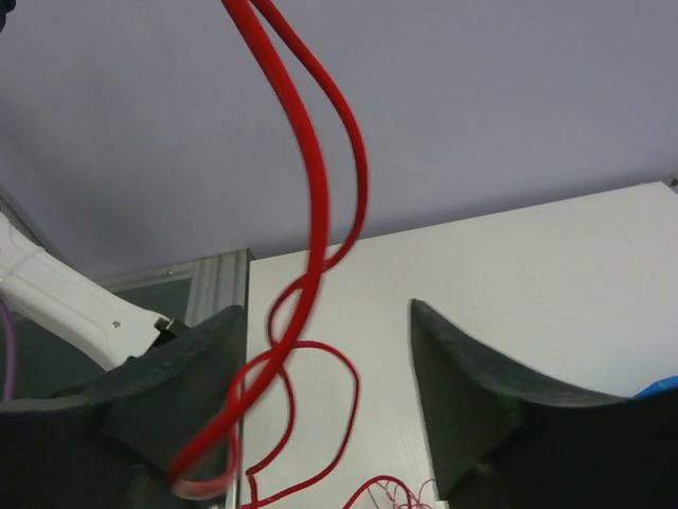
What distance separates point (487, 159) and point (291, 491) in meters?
0.526

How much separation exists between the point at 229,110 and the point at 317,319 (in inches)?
11.86

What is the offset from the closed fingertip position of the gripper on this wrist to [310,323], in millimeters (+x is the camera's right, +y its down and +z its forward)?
(-36, 72, 428)

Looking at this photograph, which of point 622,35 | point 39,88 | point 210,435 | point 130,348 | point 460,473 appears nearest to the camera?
point 460,473

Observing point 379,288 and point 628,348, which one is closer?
point 628,348

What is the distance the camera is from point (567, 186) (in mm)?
698

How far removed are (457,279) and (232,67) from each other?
406mm

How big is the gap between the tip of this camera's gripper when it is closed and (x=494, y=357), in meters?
0.069

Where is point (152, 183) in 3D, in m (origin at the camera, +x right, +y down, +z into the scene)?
(-0.273, -0.106, 0.601)

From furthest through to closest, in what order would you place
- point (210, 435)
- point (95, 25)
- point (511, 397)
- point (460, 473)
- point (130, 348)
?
1. point (95, 25)
2. point (130, 348)
3. point (210, 435)
4. point (460, 473)
5. point (511, 397)

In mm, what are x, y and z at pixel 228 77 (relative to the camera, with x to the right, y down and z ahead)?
(-140, -222, 515)

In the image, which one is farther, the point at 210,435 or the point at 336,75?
the point at 336,75

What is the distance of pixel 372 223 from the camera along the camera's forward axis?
27.64 inches

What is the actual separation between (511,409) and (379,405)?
0.442 meters

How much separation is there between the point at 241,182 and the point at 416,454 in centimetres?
43.0

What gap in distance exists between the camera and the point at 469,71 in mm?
545

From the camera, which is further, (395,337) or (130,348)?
(395,337)

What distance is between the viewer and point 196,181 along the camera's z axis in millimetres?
608

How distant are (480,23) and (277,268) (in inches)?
17.18

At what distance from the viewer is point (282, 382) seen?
1.700 feet

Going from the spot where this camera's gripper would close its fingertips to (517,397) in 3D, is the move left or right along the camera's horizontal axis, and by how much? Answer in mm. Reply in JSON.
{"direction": "right", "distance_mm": 32}

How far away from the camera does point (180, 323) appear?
1.361 ft

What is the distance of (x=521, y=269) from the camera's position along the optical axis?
587mm

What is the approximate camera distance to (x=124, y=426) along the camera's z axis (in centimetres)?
6.7

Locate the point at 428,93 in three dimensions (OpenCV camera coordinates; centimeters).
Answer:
(11.7, -22.0, 56.0)

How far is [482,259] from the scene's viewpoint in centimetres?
61.3

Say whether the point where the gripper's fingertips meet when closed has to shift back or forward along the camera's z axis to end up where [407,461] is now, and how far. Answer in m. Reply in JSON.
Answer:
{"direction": "forward", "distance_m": 0.281}
